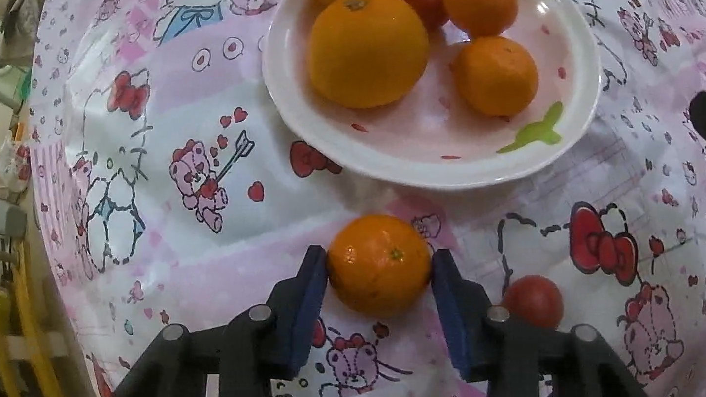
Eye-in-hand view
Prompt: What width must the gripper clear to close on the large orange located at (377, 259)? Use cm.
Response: 4.0cm

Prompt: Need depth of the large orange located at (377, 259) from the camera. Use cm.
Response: 10.8cm

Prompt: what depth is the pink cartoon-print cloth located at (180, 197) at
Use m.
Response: 0.138m

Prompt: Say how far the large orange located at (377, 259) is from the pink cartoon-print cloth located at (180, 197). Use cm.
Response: 11.2cm

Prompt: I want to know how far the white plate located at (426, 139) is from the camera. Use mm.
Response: 150mm

